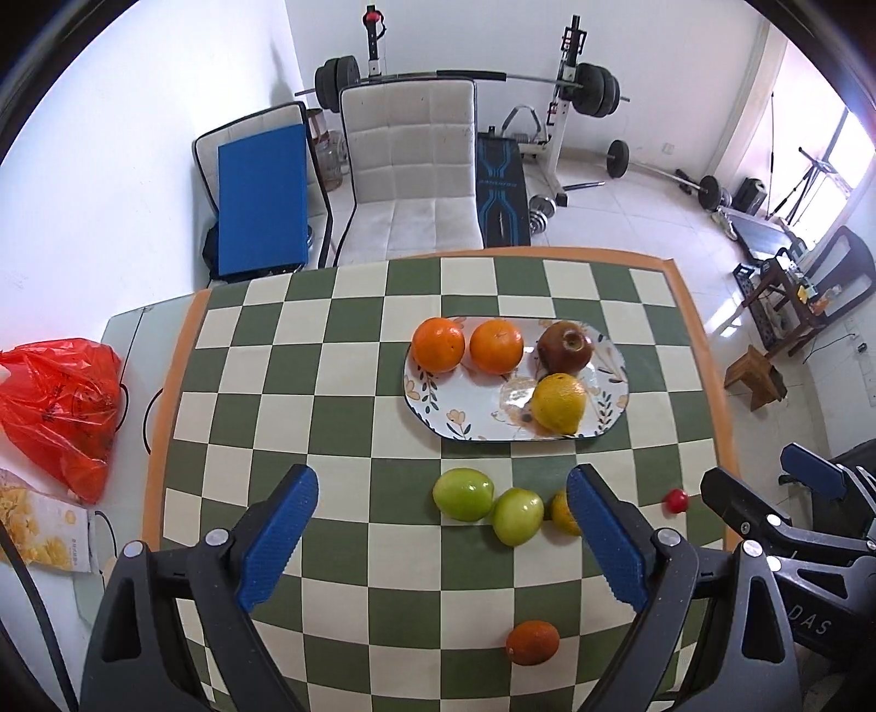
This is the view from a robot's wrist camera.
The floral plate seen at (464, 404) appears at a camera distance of 39.8cm.
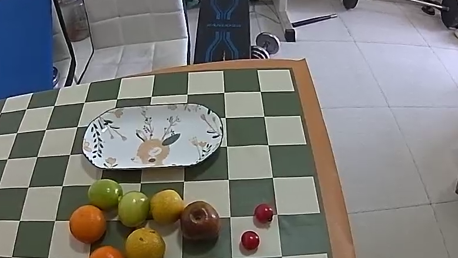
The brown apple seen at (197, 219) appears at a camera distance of 56.5cm.
